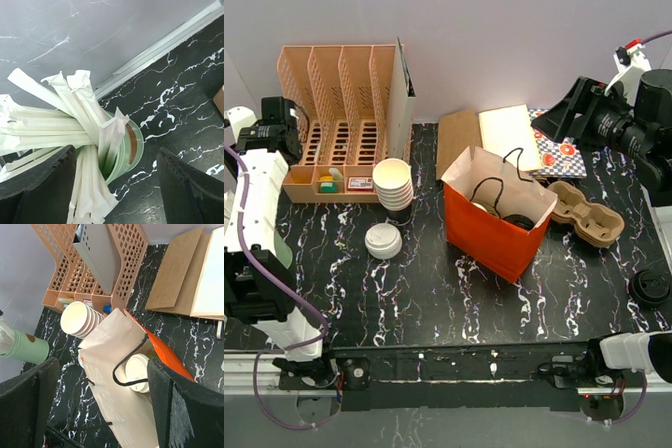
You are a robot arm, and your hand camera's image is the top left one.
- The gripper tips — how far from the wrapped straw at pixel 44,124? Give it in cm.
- around 9.4 centimetres
